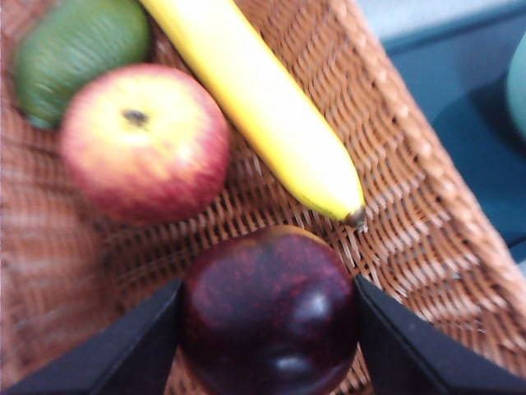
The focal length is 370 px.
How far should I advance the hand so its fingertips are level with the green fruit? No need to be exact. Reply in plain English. In the gripper's forward direction, the gap from the tips to the green fruit measures 8 cm.
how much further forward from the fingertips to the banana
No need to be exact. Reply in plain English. For the fingertips to be even with the banana, the arm must advance 8 cm.
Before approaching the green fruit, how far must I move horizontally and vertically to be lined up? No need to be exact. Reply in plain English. For a straight-on approach to the green fruit, shift the end effector 9 cm to the left and 8 cm up.
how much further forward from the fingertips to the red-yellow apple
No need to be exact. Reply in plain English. The red-yellow apple lies ahead of the gripper tips, along the gripper axis, by 4 cm.
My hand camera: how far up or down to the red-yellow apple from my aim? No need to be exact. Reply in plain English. In the wrist view, the vertical jog that puts the tool tip in line with the red-yellow apple is 4 cm up.
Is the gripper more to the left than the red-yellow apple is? no
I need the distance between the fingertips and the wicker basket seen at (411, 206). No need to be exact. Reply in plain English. The straight-line distance between the gripper tips and the wicker basket is 9 cm.
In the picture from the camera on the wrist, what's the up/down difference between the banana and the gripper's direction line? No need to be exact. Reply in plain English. To line the gripper up with the banana in its own frame, it must move 4 cm up.
